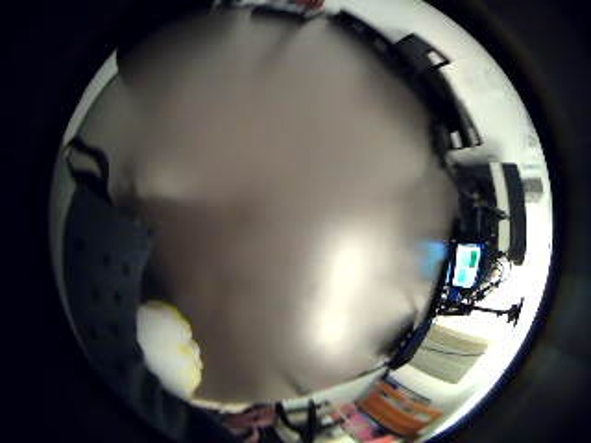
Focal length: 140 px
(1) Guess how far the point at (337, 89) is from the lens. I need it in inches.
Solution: 3.4
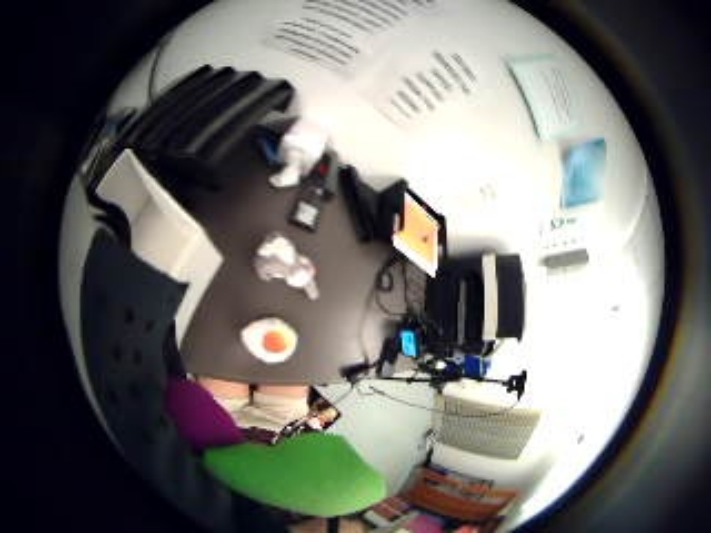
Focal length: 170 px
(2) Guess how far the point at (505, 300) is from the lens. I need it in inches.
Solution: 28.8
